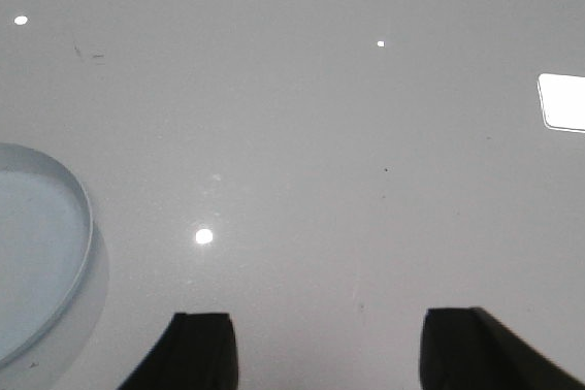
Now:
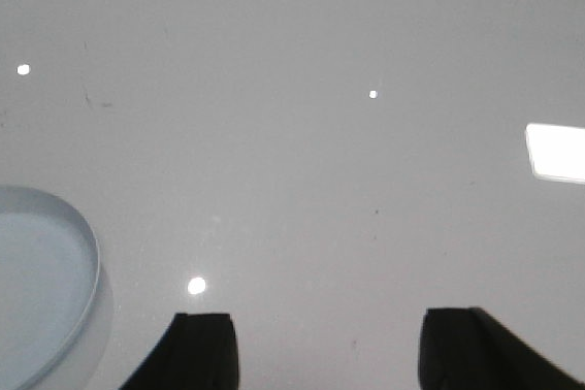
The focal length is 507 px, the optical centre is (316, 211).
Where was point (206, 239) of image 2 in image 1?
[204, 198]
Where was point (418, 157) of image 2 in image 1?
[425, 110]
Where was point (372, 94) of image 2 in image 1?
[380, 43]
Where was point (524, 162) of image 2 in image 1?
[537, 114]
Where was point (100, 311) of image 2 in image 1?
[96, 272]
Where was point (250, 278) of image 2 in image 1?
[251, 237]
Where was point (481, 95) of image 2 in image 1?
[491, 43]
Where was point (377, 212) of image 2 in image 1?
[382, 168]
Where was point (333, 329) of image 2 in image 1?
[338, 289]
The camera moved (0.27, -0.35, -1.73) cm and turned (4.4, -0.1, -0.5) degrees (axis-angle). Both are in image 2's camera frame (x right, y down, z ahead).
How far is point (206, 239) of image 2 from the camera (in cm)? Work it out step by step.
Match in image 1: (204, 198)
Lens distortion: small
Without the rotation = (204, 198) rotated by (-4.4, 0.1, 0.5) degrees = (205, 236)
Parallax in y = 236 - 239 = -3 px, too small to triangulate
Estimated depth: about 39.6 cm
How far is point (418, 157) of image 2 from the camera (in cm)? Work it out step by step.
Match in image 1: (425, 110)
Lens distortion: small
Without the rotation = (425, 110) rotated by (-4.4, 0.1, 0.5) degrees = (425, 151)
Parallax in x = 425 - 418 = 7 px, too small to triangulate
Estimated depth: about 46.4 cm
